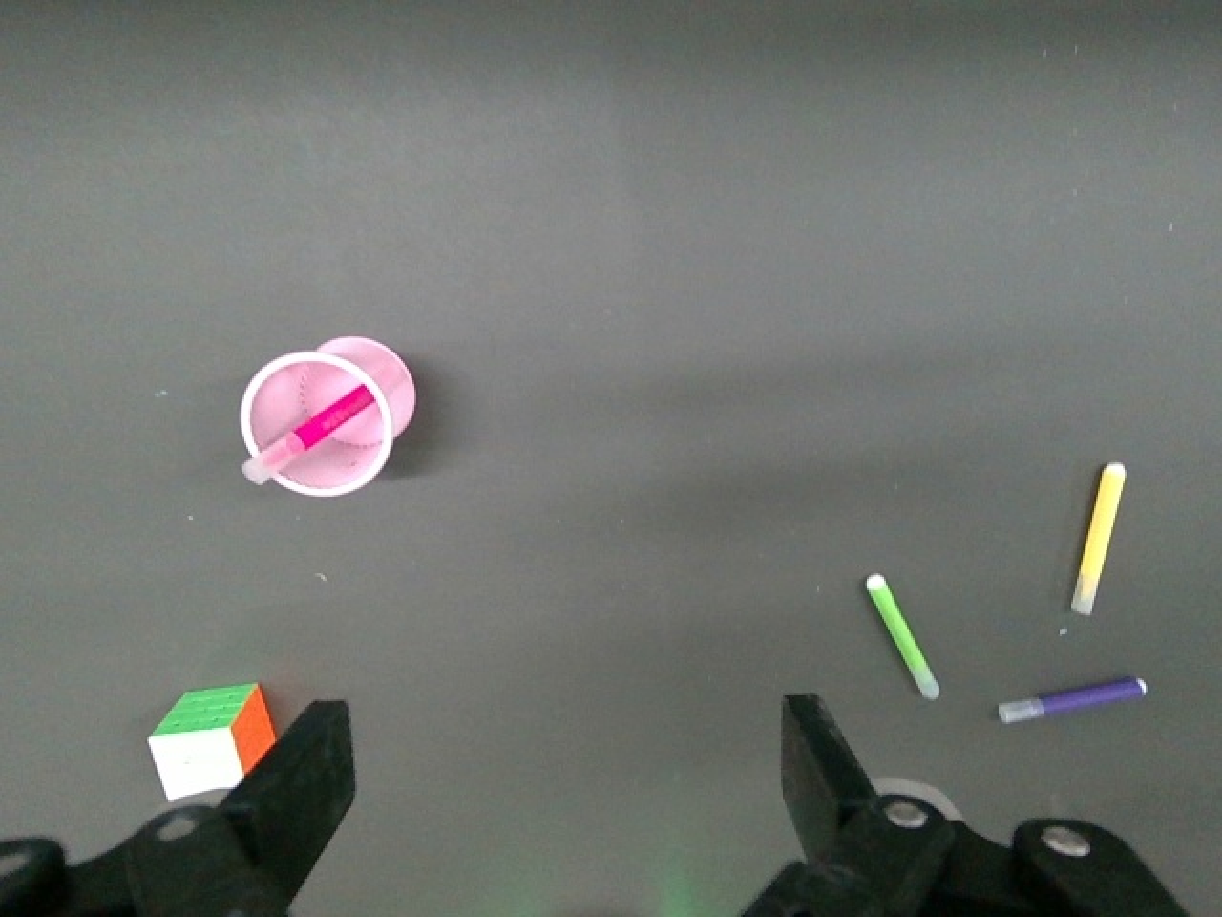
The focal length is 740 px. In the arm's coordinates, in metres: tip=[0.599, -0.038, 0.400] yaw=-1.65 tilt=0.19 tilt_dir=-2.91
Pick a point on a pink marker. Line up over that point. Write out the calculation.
Pink marker: at (277, 457)
Going straight down, the gripper lands at: (570, 408)
Offset right in the picture ≈ -0.179 m
Offset up in the picture ≈ -0.005 m
Picture right, in the arm's axes = (cos(yaw), sin(yaw)) = (cos(-1.65), sin(-1.65)) = (-0.079, -0.997)
Picture up, in the arm's axes = (-sin(yaw), cos(yaw)) = (0.997, -0.079)
Move = offset right × picture right + offset up × picture up = -0.179 × (-0.079, -0.997) + (-0.005) × (0.997, -0.079) = (0.009, 0.179) m
Goal = tip + move = (0.599, -0.038) + (0.009, 0.179) = (0.608, 0.141) m
Distance to move = √(0.009² + 0.179²) = 0.179 m
Lined up before moving (within 0.02 m)? 0.179 ≥ 0.02, so no
